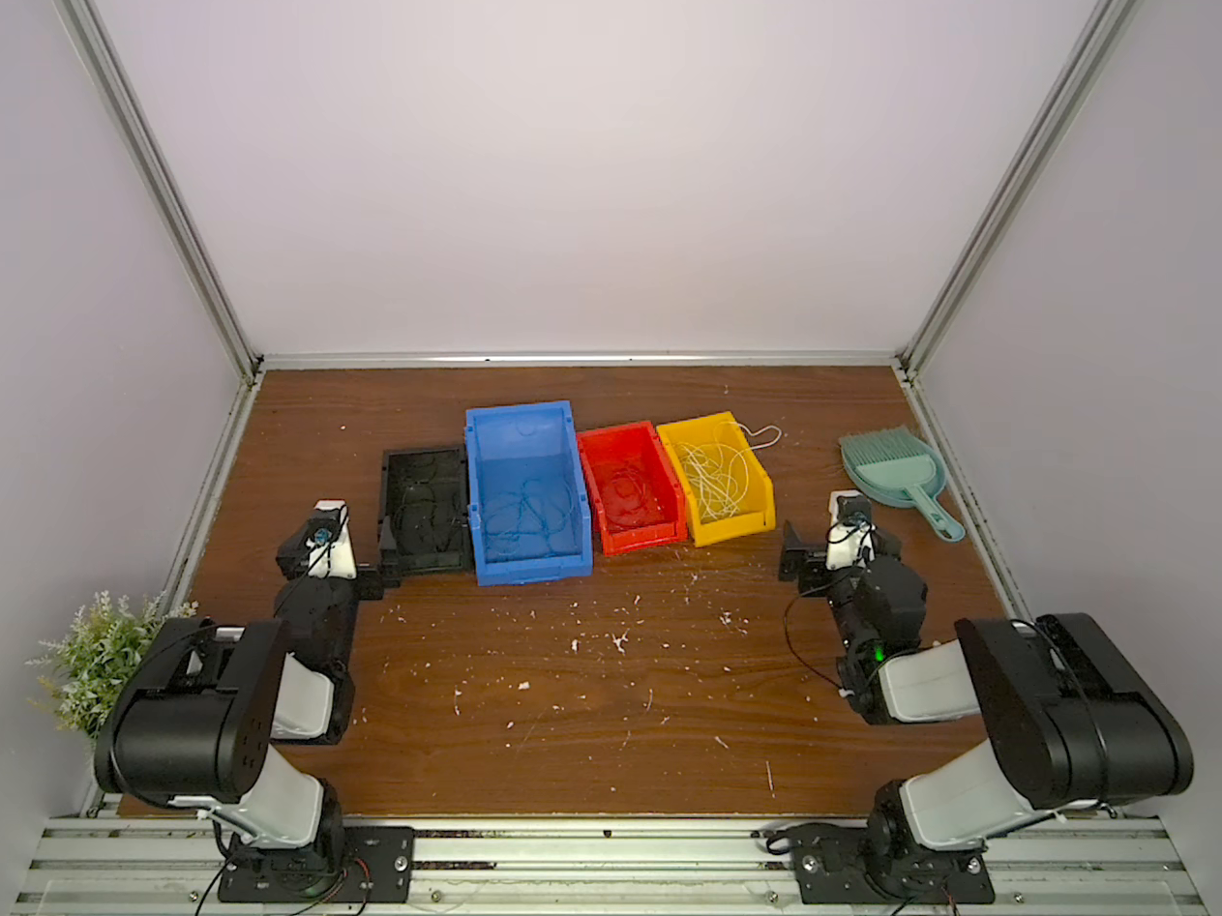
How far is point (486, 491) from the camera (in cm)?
106.3
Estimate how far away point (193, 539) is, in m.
1.075
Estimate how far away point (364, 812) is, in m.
0.792
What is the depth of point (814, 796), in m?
0.810
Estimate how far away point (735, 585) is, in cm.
96.9
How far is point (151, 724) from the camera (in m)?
0.461
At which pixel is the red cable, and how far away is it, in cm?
(629, 498), 105.4 cm
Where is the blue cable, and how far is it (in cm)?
(539, 517), 103.7 cm
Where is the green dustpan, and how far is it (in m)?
(880, 465), 1.076 m
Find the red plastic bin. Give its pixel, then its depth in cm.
(638, 506), 104.1 cm
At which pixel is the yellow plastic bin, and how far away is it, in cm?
(730, 495), 104.5 cm
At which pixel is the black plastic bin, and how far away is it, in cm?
(427, 530), 102.5 cm
